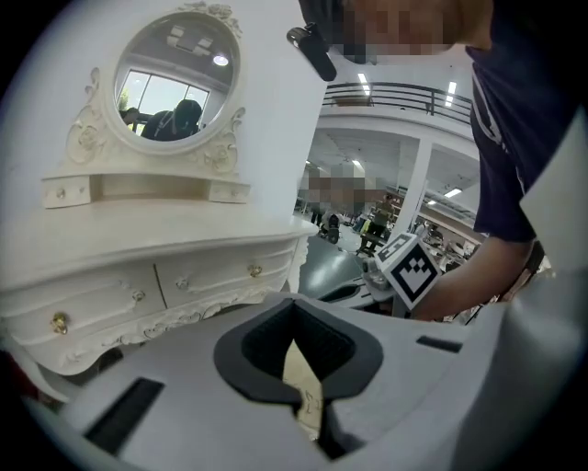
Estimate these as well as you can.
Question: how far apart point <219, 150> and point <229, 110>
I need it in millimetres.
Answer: 174 mm.

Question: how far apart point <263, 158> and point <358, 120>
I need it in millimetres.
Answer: 2896 mm.

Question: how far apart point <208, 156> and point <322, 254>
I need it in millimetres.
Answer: 2122 mm.

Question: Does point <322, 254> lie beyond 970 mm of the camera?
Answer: Yes.

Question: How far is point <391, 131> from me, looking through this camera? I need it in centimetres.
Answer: 189.6 cm.

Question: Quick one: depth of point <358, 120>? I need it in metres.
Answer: 2.244 m.

